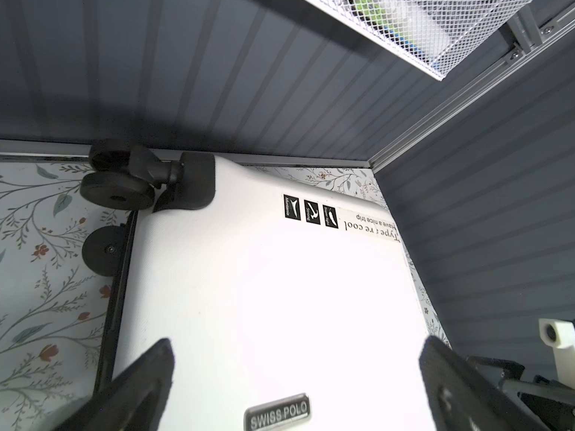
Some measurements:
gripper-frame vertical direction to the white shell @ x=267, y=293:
down
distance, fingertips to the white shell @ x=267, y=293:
13.1cm
